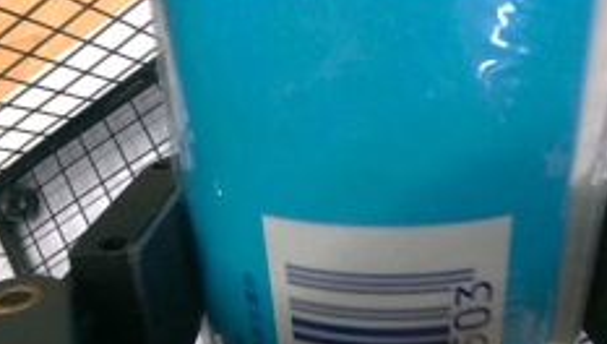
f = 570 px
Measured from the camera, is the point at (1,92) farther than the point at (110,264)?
Yes.
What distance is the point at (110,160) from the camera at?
It's about 22.2cm away.
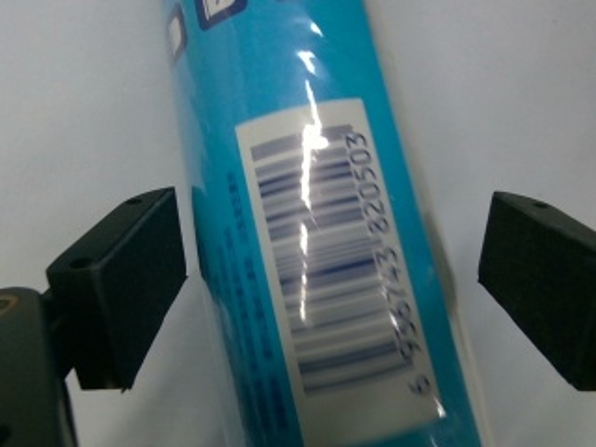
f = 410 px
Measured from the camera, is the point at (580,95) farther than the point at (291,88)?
Yes.
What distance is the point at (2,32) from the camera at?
It's about 14.1cm away.
